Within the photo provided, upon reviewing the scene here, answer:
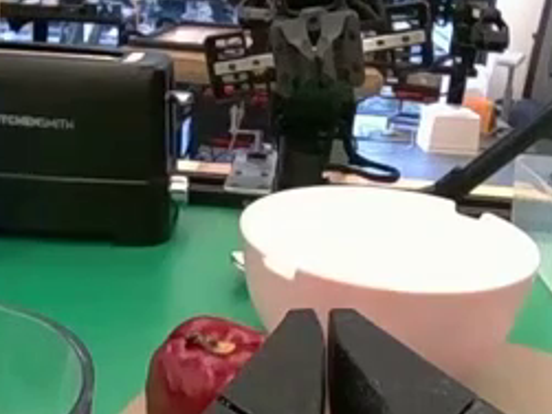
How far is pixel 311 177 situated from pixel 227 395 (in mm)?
689

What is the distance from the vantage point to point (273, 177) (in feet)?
2.609

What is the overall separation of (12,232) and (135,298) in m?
0.168

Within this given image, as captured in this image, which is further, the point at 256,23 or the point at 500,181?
the point at 500,181

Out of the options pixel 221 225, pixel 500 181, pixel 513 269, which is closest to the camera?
pixel 513 269

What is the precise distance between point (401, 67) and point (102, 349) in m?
0.326

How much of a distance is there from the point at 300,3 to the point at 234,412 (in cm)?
54.6

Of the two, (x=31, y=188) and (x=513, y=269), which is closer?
(x=513, y=269)

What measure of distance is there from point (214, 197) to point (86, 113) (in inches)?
7.94

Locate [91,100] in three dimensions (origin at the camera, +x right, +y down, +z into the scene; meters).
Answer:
(-0.158, -0.091, 0.606)

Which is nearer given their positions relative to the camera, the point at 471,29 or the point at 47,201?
the point at 47,201

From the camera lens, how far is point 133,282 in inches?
22.50

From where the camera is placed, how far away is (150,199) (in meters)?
0.637

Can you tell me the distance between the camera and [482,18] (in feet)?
6.574

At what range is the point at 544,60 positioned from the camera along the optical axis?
3754 mm

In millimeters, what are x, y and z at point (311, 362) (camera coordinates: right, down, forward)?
(4, 19, 85)

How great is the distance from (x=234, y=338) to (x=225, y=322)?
15 mm

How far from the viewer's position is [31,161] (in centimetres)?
61.3

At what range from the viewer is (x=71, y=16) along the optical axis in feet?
14.037

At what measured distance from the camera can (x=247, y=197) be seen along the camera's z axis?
0.766 meters

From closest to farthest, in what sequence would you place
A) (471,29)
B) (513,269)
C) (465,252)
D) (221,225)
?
(513,269)
(465,252)
(221,225)
(471,29)

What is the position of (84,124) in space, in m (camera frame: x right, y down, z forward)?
(-0.165, -0.071, 0.610)

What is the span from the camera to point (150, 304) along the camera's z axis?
53.5 cm
